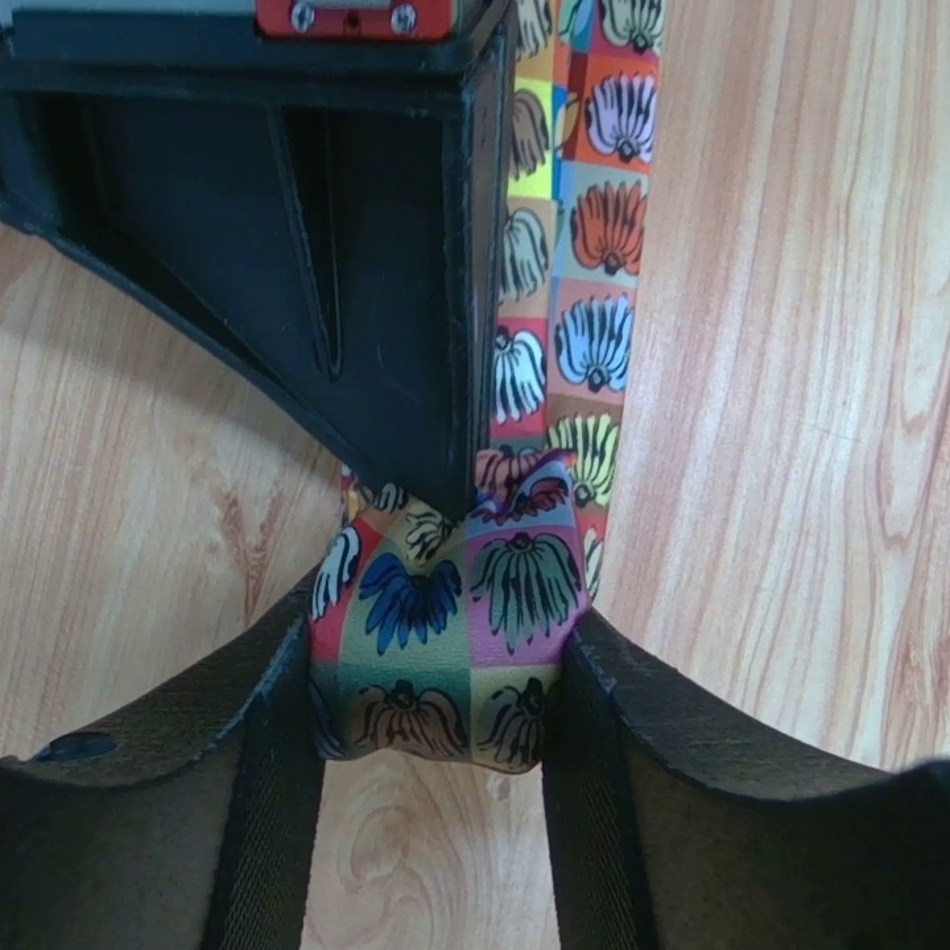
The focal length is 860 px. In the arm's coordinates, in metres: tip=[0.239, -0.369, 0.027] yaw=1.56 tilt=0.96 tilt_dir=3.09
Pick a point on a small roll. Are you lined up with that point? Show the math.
Small roll: at (457, 633)
Going straight down, the gripper lands at: (435, 592)
Offset right in the picture ≈ 0.001 m
Offset up in the picture ≈ -0.005 m
Picture right, in the arm's axes = (cos(yaw), sin(yaw)) = (cos(1.56), sin(1.56)) = (0.011, 1.000)
Picture up, in the arm's axes = (-sin(yaw), cos(yaw)) = (-1.000, 0.011)
Move = offset right × picture right + offset up × picture up = 0.001 × (0.011, 1.000) + (-0.005) × (-1.000, 0.011) = (0.005, 0.001) m
Goal = tip + move = (0.239, -0.369) + (0.005, 0.001) = (0.244, -0.368) m
Distance to move = √(0.005² + 0.001²) = 0.005 m
Lined up (within 0.02 m)? 0.005 < 0.02, so yes
